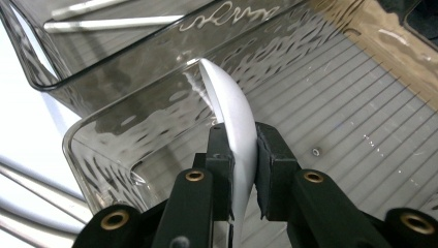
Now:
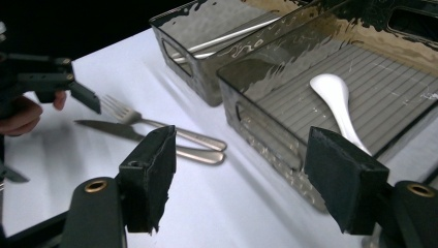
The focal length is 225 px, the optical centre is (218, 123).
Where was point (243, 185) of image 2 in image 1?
out of view
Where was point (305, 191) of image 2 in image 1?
out of view
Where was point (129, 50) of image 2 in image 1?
out of view
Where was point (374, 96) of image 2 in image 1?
[360, 144]
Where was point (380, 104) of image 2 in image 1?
[366, 162]
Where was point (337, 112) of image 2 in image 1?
hidden
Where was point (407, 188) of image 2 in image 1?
on the gripper
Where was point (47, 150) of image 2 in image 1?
out of view
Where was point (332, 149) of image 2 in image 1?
on the gripper
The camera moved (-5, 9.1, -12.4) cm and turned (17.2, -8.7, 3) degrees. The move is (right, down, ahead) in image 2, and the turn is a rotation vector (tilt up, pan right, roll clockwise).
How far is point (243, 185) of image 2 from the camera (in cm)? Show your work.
In image 1: out of view, so can't triangulate
Estimated depth ~ 22.4 cm
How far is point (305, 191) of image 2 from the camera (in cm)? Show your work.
In image 1: out of view, so can't triangulate
Estimated depth ~ 19.5 cm
